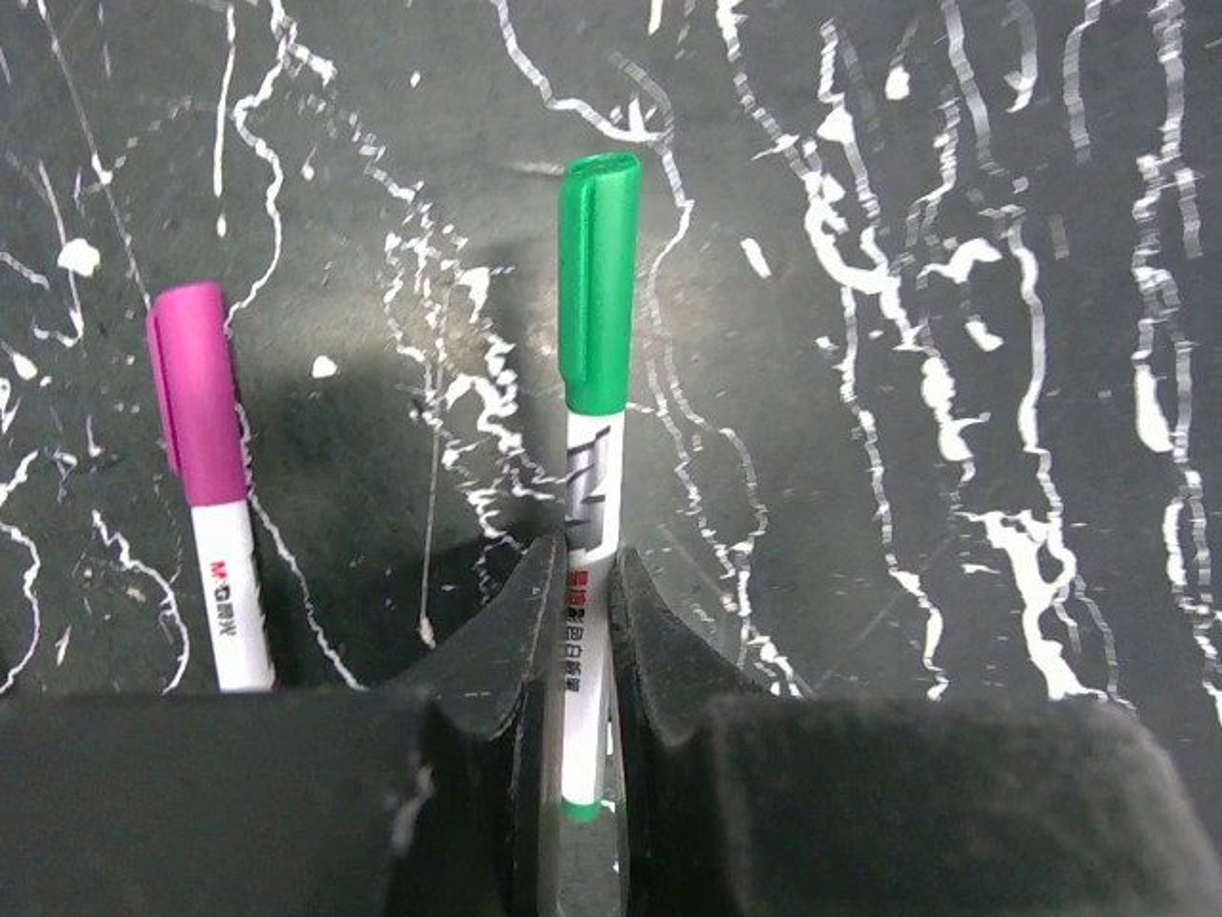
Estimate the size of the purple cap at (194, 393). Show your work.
Physical span ≈ 4.1 cm
Edges: (181, 287), (209, 505)
Span in pixels = √((209 − 181)² + (505 − 287)²) = 220 px
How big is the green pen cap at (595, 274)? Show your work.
Physical span ≈ 4.1 cm
Edges: (587, 415), (602, 156)
Span in pixels = √((602 − 587)² + (415 − 156)²) = 259 px
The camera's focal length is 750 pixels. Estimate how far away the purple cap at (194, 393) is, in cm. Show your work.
Distance = focal length × physical span ÷ span in pixels = 750 × 4.1 ÷ 220 = 14.0 cm
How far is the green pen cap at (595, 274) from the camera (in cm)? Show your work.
Distance = focal length × physical span ÷ span in pixels = 750 × 4.1 ÷ 259 = 11.9 cm
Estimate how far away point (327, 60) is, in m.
0.15
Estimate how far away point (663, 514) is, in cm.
17.8
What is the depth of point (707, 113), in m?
0.17
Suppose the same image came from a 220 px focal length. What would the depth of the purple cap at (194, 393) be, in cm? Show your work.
Distance = focal length × physical span ÷ span in pixels = 220 × 4.1 ÷ 220 = 4.1 cm
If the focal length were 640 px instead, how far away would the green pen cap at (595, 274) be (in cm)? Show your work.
Distance = focal length × physical span ÷ span in pixels = 640 × 4.1 ÷ 259 = 10.1 cm
